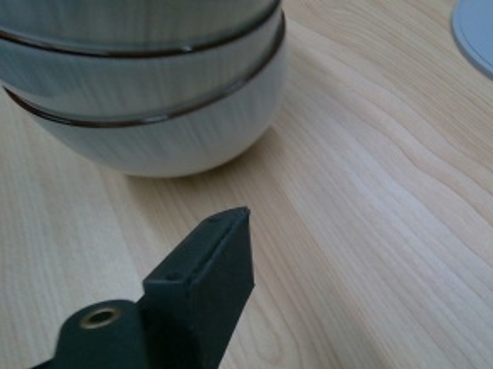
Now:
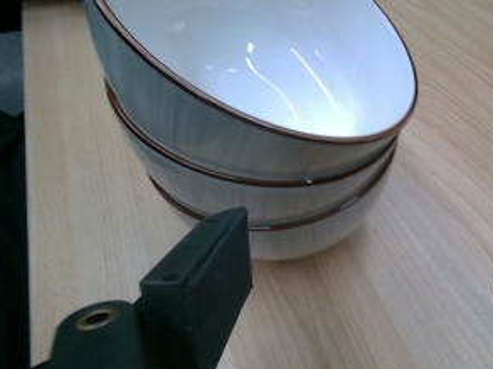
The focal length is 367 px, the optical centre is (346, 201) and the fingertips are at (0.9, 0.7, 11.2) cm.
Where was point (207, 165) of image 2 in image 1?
[51, 40]
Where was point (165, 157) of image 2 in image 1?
out of view
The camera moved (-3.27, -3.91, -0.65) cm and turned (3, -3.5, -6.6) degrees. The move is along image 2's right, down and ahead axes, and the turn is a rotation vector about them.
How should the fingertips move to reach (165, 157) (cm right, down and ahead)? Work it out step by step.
In image 1: out of view, so can't triangulate
Depth by eye ≈ 11.6 cm
Right of the camera = (x - centre x) * depth / focal length = (165 - 346) * 11.6 / 367 = -5.7 cm
Down from the camera = (y - centre y) * depth / focal length = (157 - 201) * 11.6 / 367 = -1.4 cm
From the fingertips = (right, down, depth) - fingertips = (-5.7, -1.4, 11.6) - (0.9, 0.7, 11.2) = (-6.6, -2.1, 0.4) cm
Between the fingers? no
